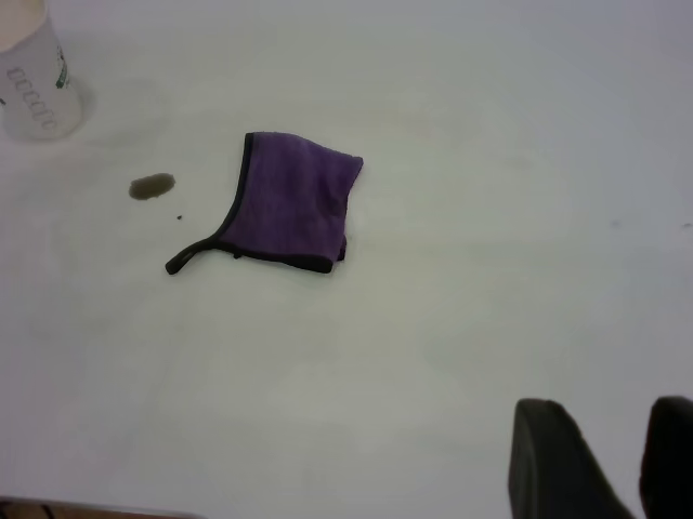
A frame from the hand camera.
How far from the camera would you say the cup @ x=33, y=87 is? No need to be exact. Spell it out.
Fifty-six centimetres.
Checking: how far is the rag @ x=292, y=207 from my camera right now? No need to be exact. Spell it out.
Fifty-six centimetres.
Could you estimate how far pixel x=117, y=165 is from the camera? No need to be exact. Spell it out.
Sixty-one centimetres.
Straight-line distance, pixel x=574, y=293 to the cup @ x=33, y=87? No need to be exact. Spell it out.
Forty-eight centimetres.
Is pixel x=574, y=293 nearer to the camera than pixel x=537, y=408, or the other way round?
Pixel x=537, y=408.
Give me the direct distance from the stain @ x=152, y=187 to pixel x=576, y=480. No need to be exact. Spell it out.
Fifty-five centimetres.
